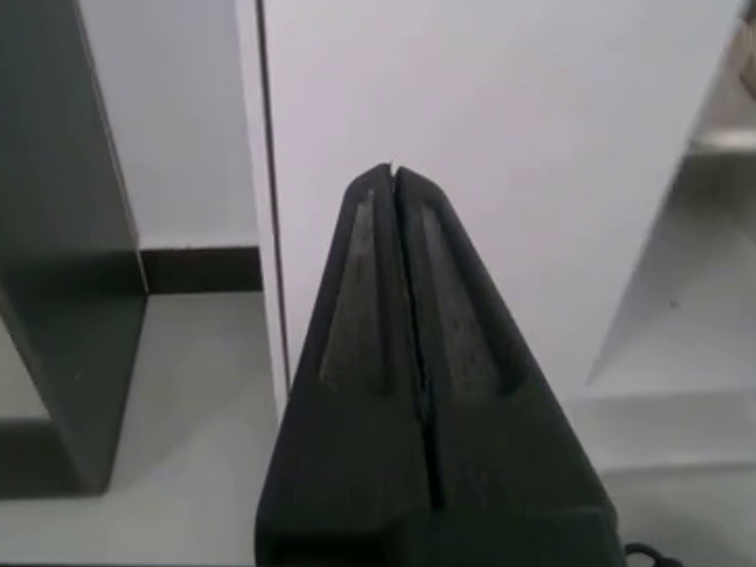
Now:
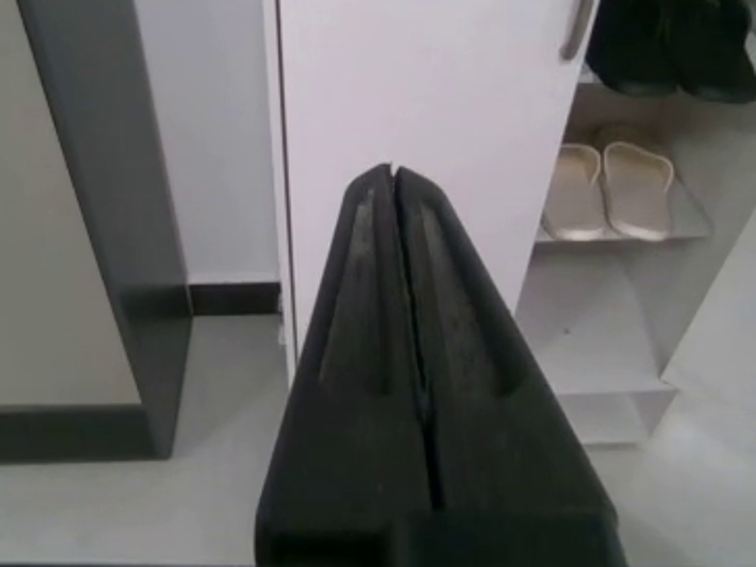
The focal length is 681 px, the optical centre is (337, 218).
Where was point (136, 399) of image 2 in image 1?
[41, 413]
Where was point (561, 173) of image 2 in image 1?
hidden
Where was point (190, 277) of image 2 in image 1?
[141, 240]
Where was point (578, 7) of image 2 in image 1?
out of view
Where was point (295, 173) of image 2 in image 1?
out of view
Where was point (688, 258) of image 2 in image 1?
out of view
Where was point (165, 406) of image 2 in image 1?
[95, 418]
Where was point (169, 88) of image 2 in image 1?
out of view
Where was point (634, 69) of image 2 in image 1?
out of view
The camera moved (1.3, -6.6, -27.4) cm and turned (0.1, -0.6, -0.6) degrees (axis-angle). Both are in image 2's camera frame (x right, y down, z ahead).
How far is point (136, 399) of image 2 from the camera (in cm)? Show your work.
Match in image 1: (41, 413)
Lens distortion: small
Corrected for the turn = (41, 413) rotated by (-0.1, 0.6, 0.6) degrees = (47, 410)
Shift in x = 47 - 136 = -89 px
Pixels from centre = 47 - 337 = -290 px
Depth = (focal length × move right - pixels from centre × move ahead) / shift = (681 × 1.3 - (-290) × (-27.4)) / (-89) = (885.3 - 7946) / (-89) = -7060.7 / (-89) = 79.3 cm
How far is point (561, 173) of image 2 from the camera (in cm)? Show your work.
Match in image 1: hidden, so can't triangulate
Estimated depth ≈ 77.6 cm
